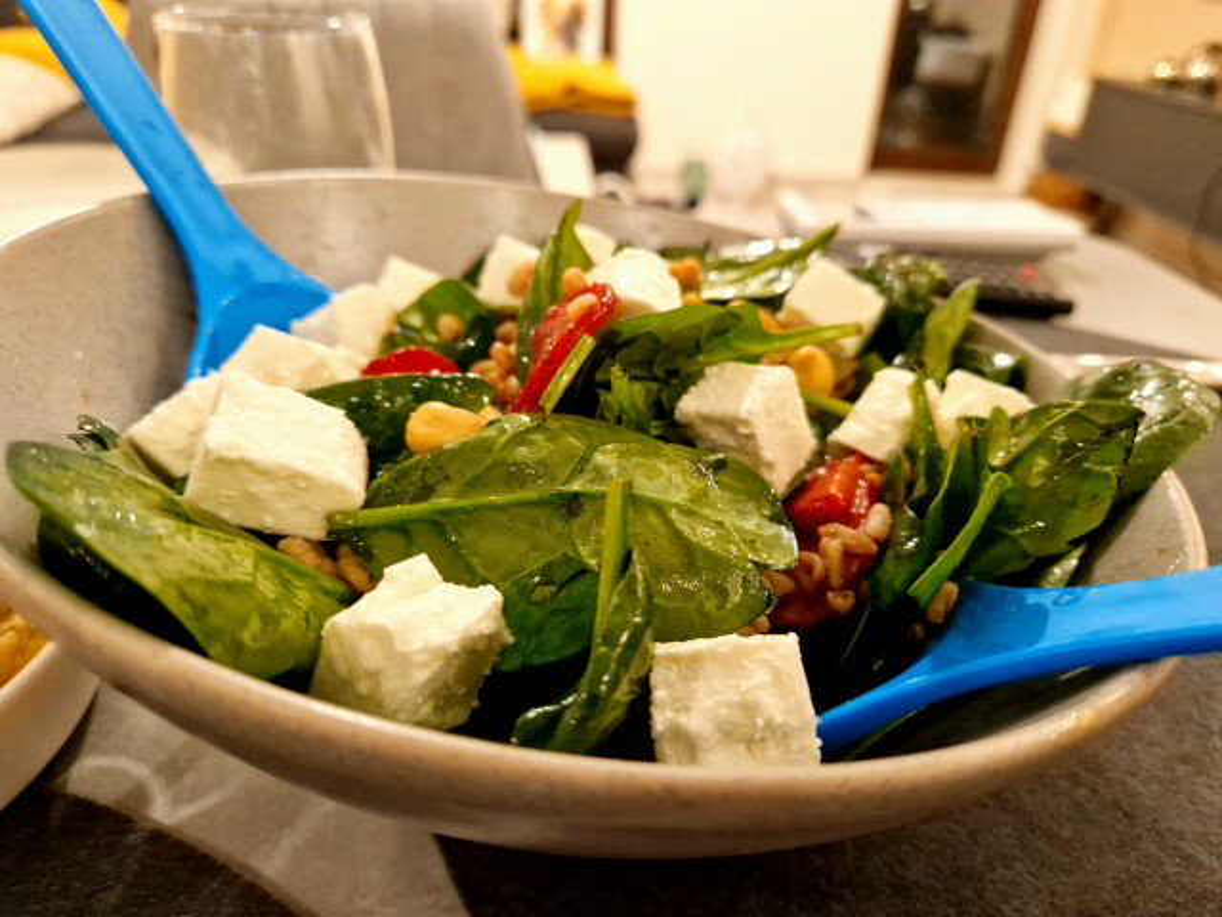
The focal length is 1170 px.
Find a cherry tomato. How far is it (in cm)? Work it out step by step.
Position in the image: (562, 339)
Opposite edges: (514, 409), (604, 283)
Size in pixels = sqrt((604 - 514)^2 + (409 - 283)^2) = 155 px
True size ≈ 2.9 cm
Depth = focal length * true size / size in pixels = 1170 * 2.9 / 155 = 21.9 cm
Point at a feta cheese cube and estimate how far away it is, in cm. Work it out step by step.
Position in the image: (413, 648)
Opposite edges: (310, 686), (503, 616)
Size in pixels = sqrt((503 - 310)^2 + (686 - 616)^2) = 205 px
True size ≈ 2.9 cm
Depth = focal length * true size / size in pixels = 1170 * 2.9 / 205 = 16.6 cm
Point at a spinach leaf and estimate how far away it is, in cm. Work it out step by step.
Position in the image: (562, 518)
Opposite edges: (337, 514), (795, 545)
Size in pixels = sqrt((795 - 337)^2 + (545 - 514)^2) = 459 px
True size ≈ 7.2 cm
Depth = focal length * true size / size in pixels = 1170 * 7.2 / 459 = 18.4 cm
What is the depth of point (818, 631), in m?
0.20
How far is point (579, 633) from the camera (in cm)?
17.5
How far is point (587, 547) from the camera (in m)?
0.18
